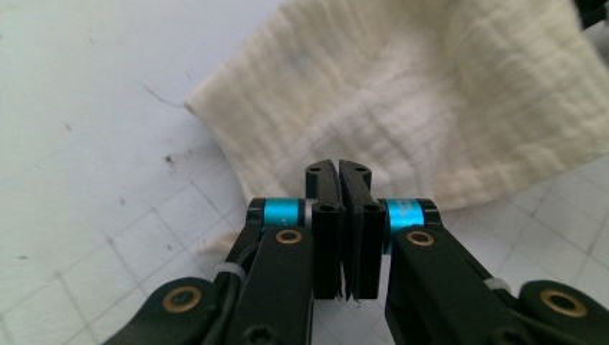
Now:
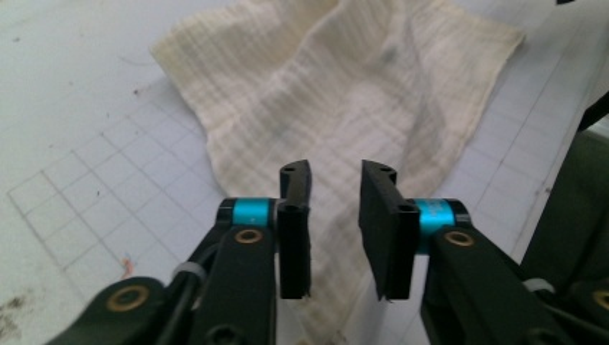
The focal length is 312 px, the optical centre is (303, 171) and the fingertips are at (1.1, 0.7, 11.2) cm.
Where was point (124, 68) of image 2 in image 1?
[151, 108]
